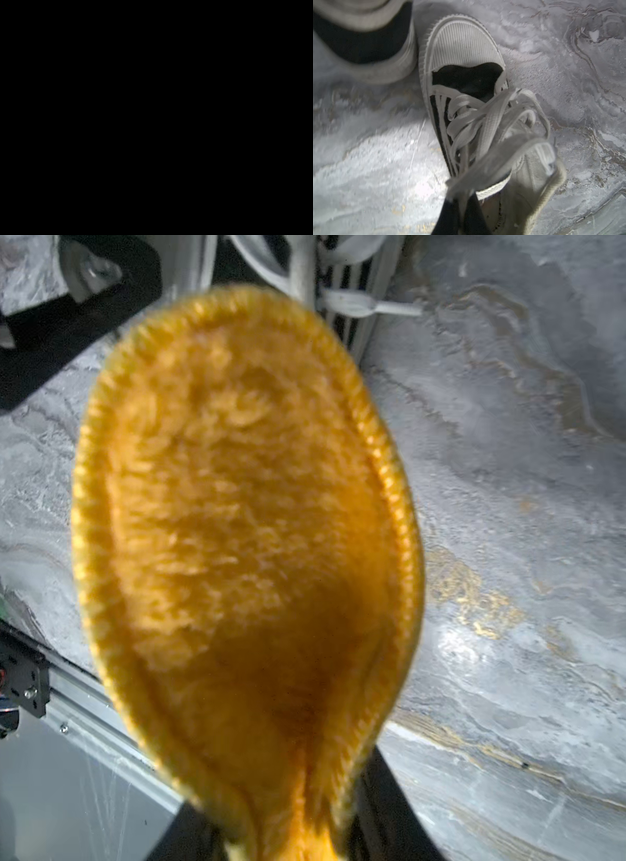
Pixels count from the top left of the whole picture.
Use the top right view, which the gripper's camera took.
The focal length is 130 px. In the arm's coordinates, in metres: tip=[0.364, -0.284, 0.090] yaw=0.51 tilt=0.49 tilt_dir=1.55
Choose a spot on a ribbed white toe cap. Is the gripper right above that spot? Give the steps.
Ribbed white toe cap: pixel (460, 45)
Spot straight below the gripper: (447, 151)
Error right in the image ≈ 0.013 m
Error up in the image ≈ 0.116 m
Image right, in the arm's axes = (cos(yaw), sin(yaw)) = (cos(0.51), sin(0.51)) = (0.873, 0.488)
Image up, in the arm's axes = (-sin(yaw), cos(yaw)) = (-0.488, 0.873)
Move = error right × image right + error up × image up = 0.013 × (0.873, 0.488) + 0.116 × (-0.488, 0.873) = (-0.045, 0.108) m
Goal = tip + move = (0.364, -0.284) + (-0.045, 0.108) = (0.319, -0.176) m
Length of the move = √((-0.045)² + 0.108²) = 0.117 m
Lined up (within 0.02 m)? 0.117 ≥ 0.02, so no
